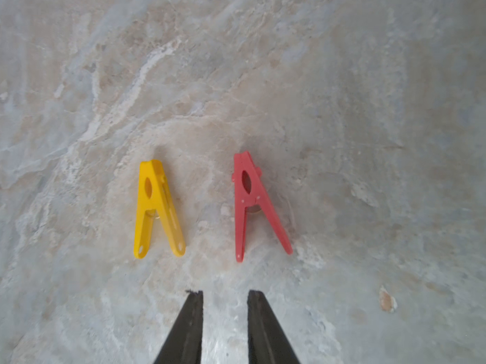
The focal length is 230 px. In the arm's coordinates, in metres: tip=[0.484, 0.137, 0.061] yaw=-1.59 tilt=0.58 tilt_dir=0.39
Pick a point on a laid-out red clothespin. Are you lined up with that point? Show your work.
Laid-out red clothespin: at (248, 201)
Going straight down, the gripper lands at: (244, 266)
Gap right in the image ≈ 0.004 m
Gap up in the image ≈ 0.036 m
Image right, in the arm's axes = (cos(yaw), sin(yaw)) = (cos(-1.59), sin(-1.59)) = (-0.019, -1.000)
Image up, in the arm's axes = (-sin(yaw), cos(yaw)) = (1.000, -0.019)
Move = gap right × image right + gap up × image up = 0.004 × (-0.019, -1.000) + 0.036 × (1.000, -0.019) = (0.036, -0.005) m
New position = tip + move = (0.484, 0.137) + (0.036, -0.005) = (0.520, 0.132) m
Distance to move = √(0.036² + (-0.005)²) = 0.036 m
Lined up (within 0.02 m)? 0.036 ≥ 0.02, so no
